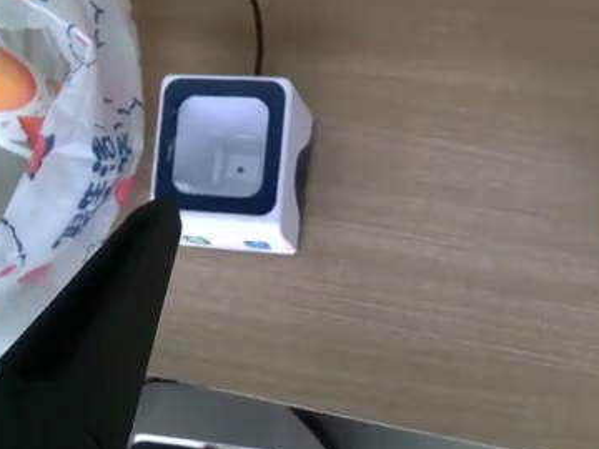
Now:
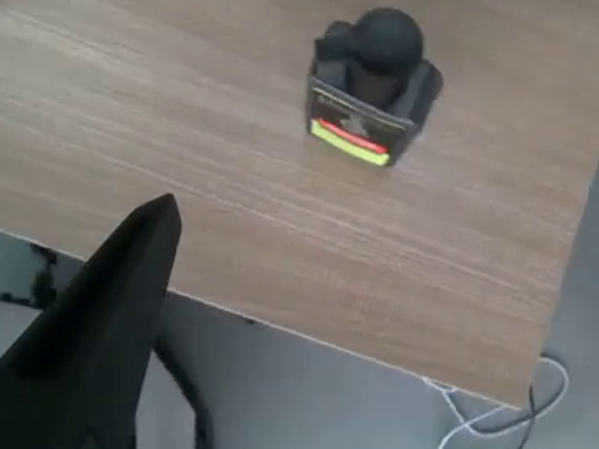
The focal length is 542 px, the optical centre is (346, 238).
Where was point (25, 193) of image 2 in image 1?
[403, 389]
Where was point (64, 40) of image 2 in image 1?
[404, 242]
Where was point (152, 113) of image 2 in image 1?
[497, 294]
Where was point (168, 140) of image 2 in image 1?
[519, 316]
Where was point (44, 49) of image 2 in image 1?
[388, 253]
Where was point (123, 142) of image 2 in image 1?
[478, 325]
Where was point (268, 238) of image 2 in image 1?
out of view
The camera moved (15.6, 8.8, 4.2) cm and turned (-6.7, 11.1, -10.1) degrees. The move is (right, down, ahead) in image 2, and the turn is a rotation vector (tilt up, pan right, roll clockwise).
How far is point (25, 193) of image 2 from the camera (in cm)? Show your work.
Match in image 1: (403, 389)
Lens distortion: small
With the camera's turn undone = (403, 389) rotated by (6.7, -11.1, 10.1) degrees = (277, 321)
Parallax in x = 277 - 25 = 252 px
Pixels from centre = 277 - 346 = -69 px
Depth = (focal length * move right - pixels from centre * move ahead) / parallax = (542 * 15.6 - (-69) * 4.2) / 252 = (8455.2 - (-289.8)) / 252 = 8745 / 252 = 34.7 cm
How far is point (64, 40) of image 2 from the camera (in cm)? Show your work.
Match in image 1: (404, 242)
Lens distortion: small
With the camera's turn undone = (404, 242) rotated by (6.7, -11.1, 10.1) degrees = (303, 179)
Parallax in x = 303 - 64 = 239 px
Pixels from centre = 303 - 346 = -43 px
Depth = (focal length * move right - pixels from centre * move ahead) / parallax = (542 * 15.6 - (-43) * 4.2) / 239 = (8455.2 - (-180.6)) / 239 = 8635.8 / 239 = 36.1 cm
